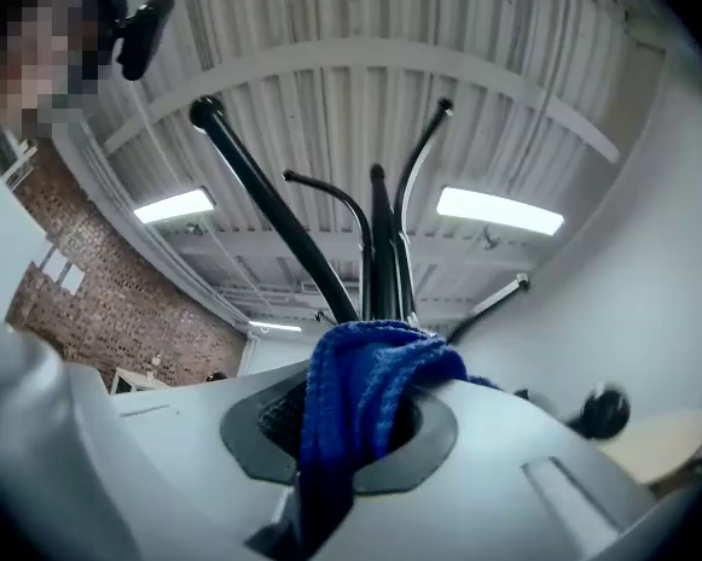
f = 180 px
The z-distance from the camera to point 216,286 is 330 cm.
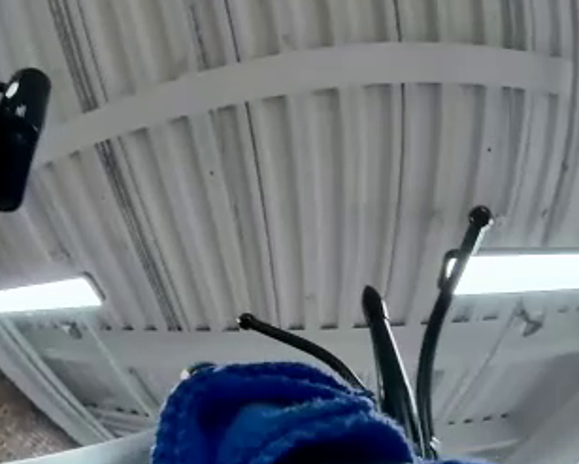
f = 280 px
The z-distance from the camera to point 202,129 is 146 cm.
